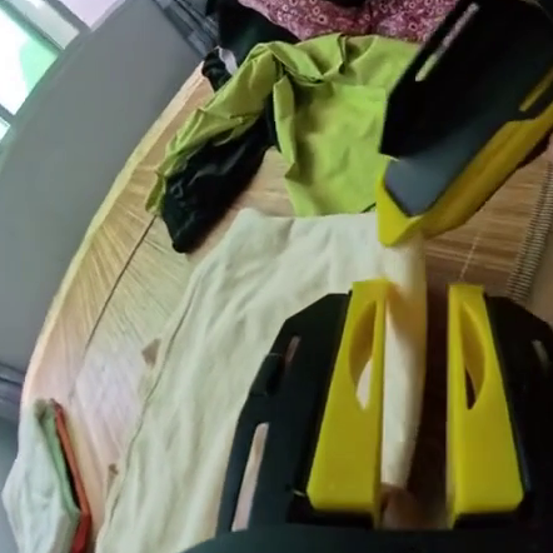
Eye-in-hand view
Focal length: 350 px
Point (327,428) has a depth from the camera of 74 millimetres.
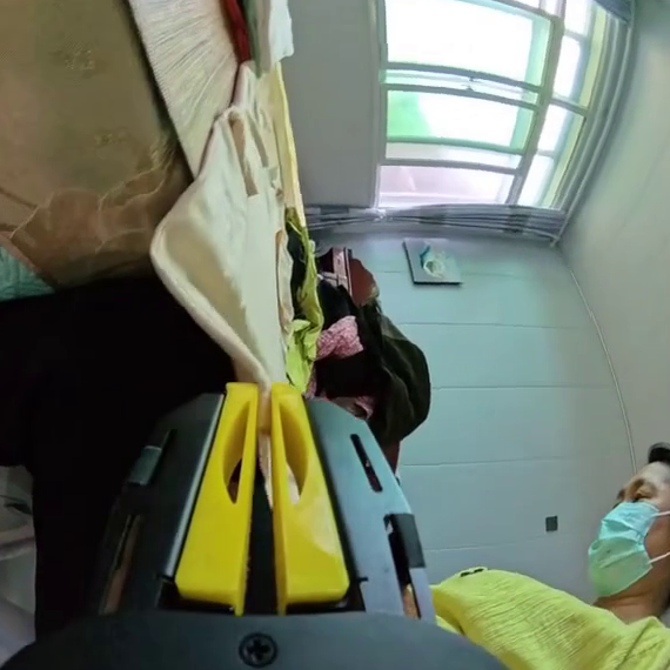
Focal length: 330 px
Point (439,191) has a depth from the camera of 3034 millimetres.
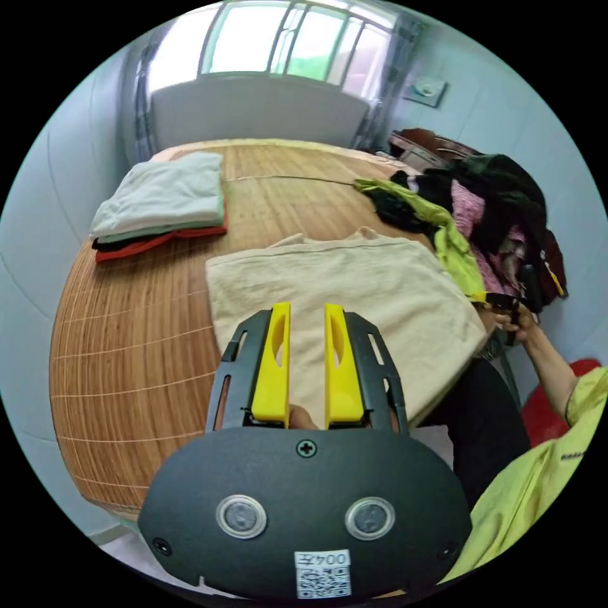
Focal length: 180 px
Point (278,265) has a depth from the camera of 296 millimetres.
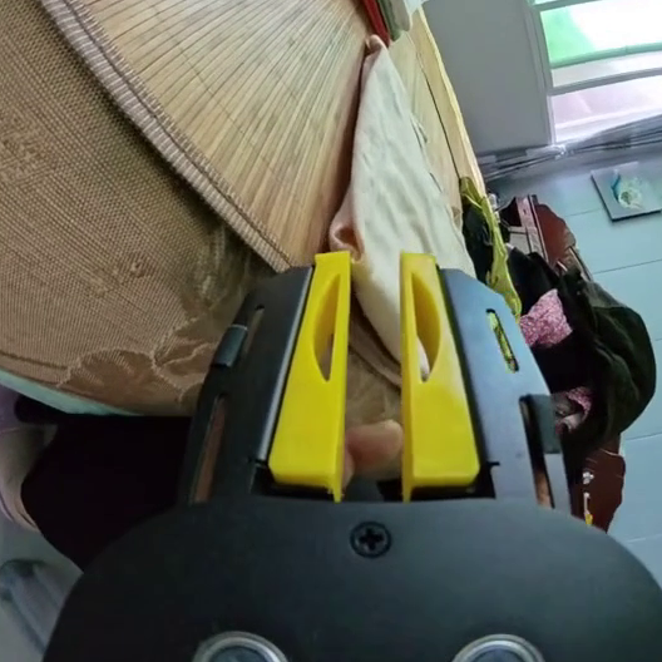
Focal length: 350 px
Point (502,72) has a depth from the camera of 1766 millimetres.
